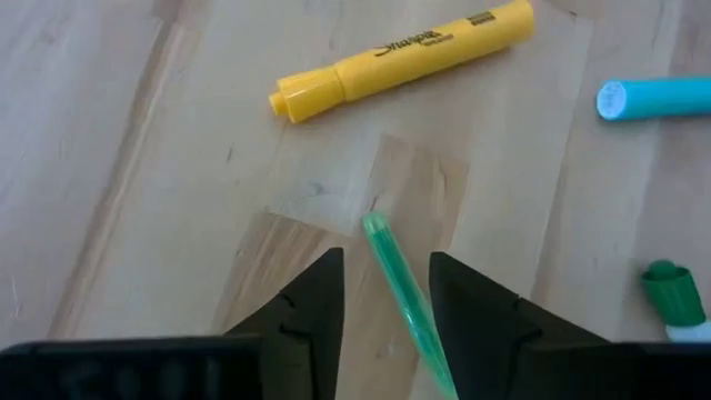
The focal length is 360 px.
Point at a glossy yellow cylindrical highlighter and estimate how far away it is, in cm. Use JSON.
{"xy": [402, 58], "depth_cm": 14.1}
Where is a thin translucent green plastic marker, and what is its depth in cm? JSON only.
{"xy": [406, 300], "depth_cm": 14.3}
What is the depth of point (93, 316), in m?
0.13
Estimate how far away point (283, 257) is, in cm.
14.3
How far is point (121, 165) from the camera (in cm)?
13.7
